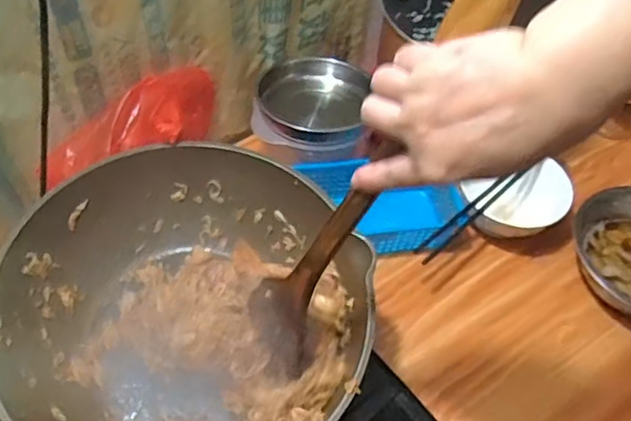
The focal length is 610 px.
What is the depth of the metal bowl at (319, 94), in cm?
76.3
